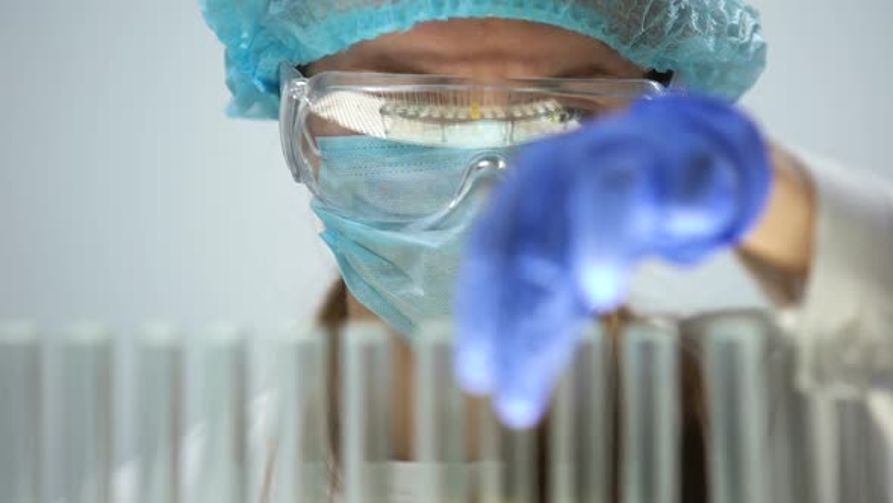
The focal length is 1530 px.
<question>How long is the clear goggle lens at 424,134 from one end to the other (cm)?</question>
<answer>17.2</answer>
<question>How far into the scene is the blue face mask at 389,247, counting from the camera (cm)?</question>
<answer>69.8</answer>
